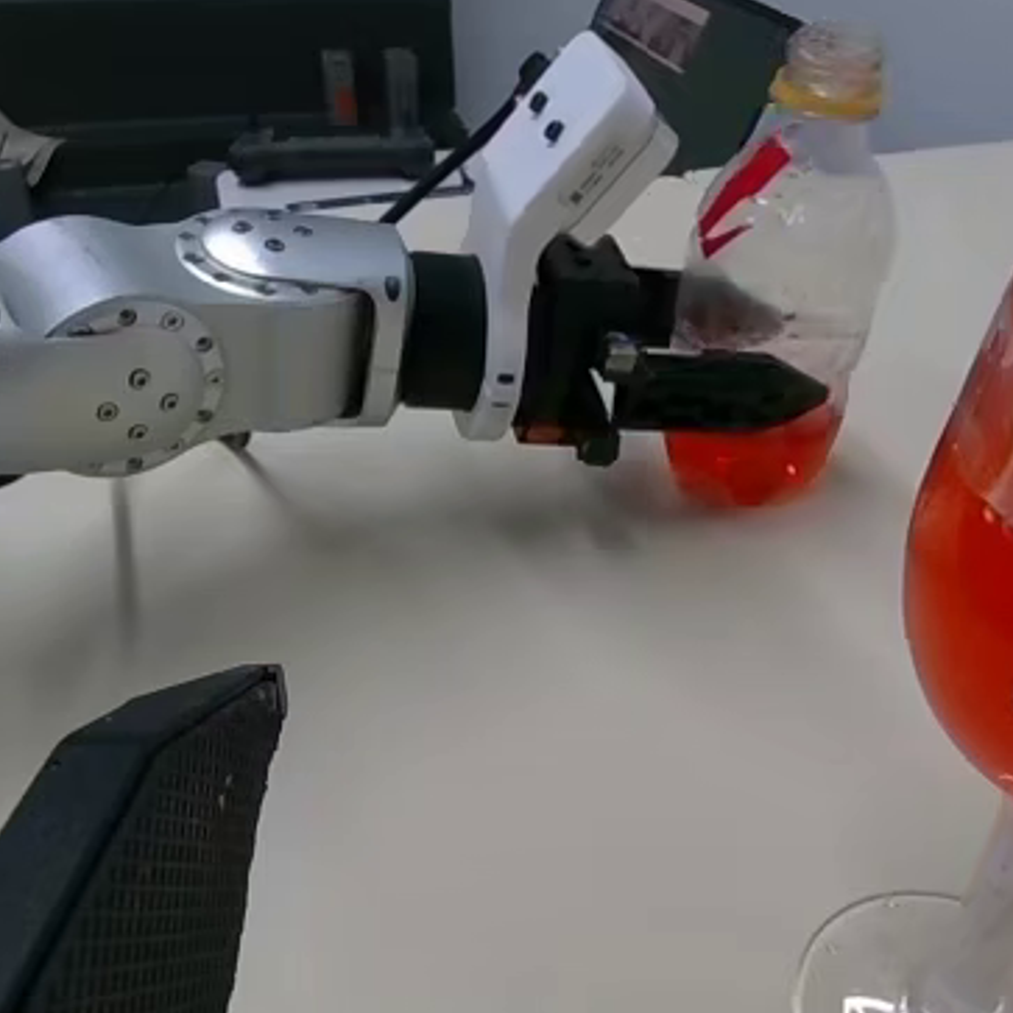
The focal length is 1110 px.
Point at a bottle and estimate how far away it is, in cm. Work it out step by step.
Location: (791, 246)
Opposite edges: (713, 502), (856, 32)
Size in the image = sqrt((856 - 713)**2 + (502 - 32)**2) = 491 px
Actual size ~ 15.5 cm
Depth = focal length * actual size / size in the image = 1110 * 15.5 / 491 = 35.0 cm
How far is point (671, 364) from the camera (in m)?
0.349
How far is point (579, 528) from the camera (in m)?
0.395
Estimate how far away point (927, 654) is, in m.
0.181
